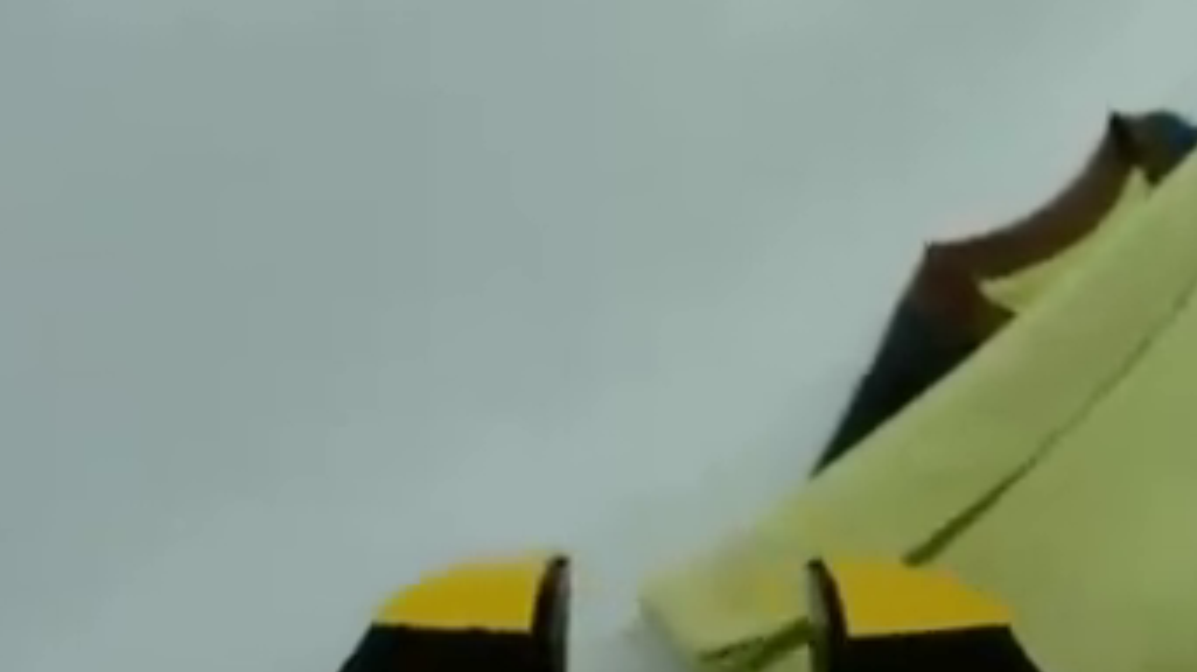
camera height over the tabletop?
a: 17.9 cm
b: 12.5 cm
a
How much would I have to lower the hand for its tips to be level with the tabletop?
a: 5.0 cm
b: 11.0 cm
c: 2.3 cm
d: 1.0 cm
a
